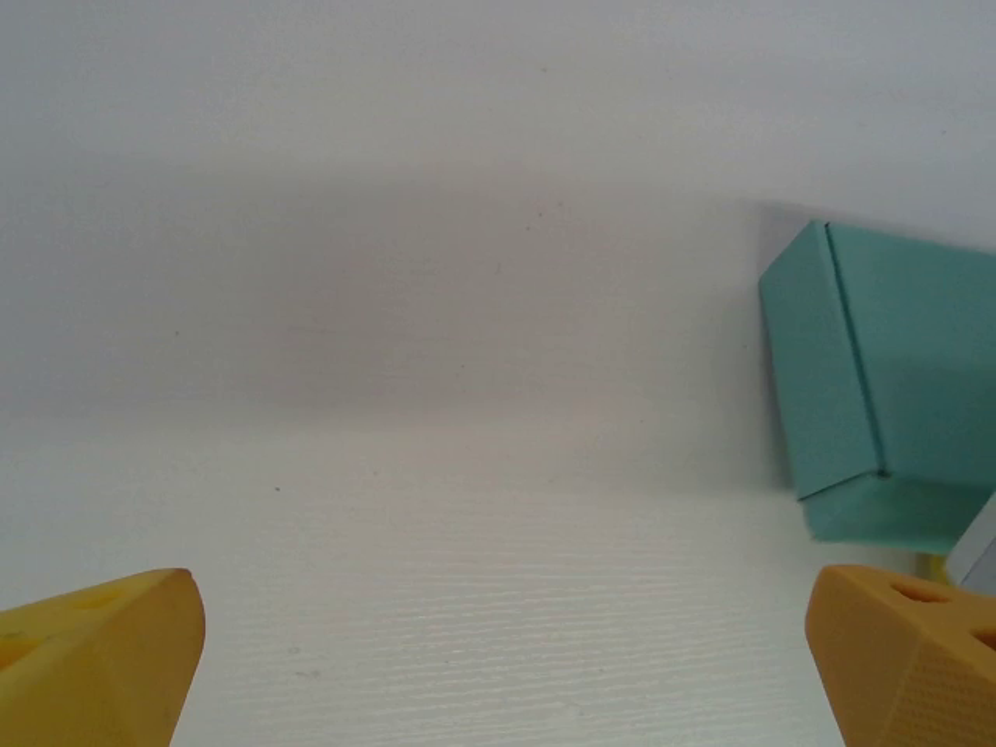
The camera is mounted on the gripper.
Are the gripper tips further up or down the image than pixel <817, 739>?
up
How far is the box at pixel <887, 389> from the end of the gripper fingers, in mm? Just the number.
160
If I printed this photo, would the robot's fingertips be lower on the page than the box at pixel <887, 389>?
yes
